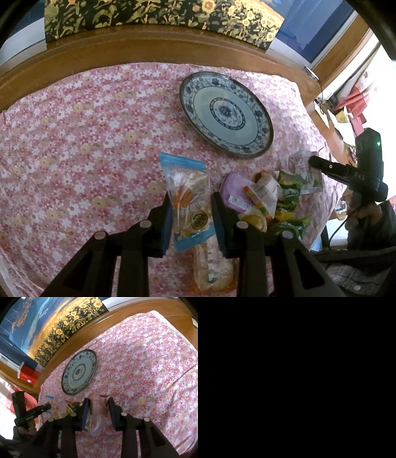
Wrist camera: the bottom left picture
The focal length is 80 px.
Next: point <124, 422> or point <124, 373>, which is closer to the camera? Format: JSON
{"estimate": "point <124, 422>"}
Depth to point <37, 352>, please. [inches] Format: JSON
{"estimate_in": 12.4}
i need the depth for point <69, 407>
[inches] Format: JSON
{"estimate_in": 6.5}
